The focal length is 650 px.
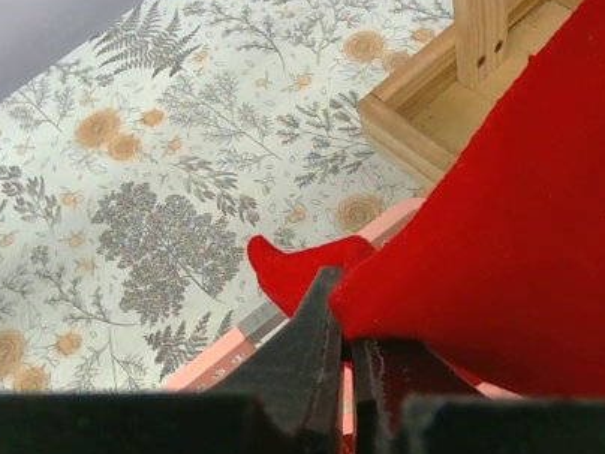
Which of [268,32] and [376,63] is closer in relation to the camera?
[376,63]

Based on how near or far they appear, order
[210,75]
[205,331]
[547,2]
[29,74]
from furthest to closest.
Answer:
[29,74]
[210,75]
[547,2]
[205,331]

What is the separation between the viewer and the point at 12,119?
665mm

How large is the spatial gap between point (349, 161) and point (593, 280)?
1.466ft

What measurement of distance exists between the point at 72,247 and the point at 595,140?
1.736ft

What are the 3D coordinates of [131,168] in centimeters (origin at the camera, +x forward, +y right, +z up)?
(59.6, -15.3, 5.3)

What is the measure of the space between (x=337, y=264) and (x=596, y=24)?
0.075 meters

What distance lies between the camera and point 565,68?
0.099 m

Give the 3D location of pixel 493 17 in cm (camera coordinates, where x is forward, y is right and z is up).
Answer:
(49.5, 15.1, 16.5)

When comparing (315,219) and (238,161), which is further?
(238,161)

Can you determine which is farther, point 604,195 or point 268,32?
point 268,32

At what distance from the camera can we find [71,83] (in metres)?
0.672

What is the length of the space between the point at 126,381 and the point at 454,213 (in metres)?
0.442

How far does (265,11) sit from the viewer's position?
2.158 ft

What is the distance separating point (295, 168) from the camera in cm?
55.2

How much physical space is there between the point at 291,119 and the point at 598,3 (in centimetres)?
49.0

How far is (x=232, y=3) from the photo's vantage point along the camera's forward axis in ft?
2.212

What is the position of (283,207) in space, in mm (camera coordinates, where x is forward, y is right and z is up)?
(537, -14, 16)

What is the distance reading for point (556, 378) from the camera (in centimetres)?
10.7

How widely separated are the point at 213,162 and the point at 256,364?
49.7cm

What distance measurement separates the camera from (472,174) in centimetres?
10.0

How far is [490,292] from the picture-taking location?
101 millimetres

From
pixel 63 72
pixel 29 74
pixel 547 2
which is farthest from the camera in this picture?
pixel 29 74
